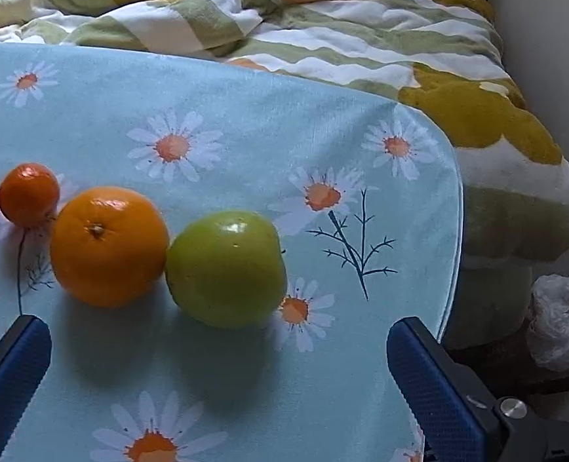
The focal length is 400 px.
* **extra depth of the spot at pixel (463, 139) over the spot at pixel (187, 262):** 0.254m
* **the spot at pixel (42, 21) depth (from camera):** 0.550m
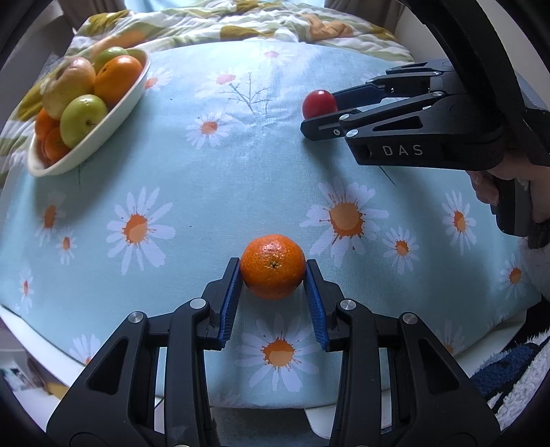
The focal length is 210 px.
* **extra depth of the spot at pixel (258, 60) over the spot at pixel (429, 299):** 0.080m
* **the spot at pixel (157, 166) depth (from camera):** 0.150m
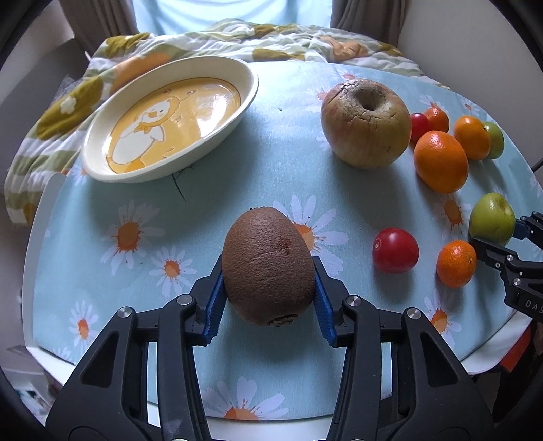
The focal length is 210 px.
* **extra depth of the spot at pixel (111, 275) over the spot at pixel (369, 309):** 0.055m
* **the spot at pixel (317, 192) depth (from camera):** 0.152m
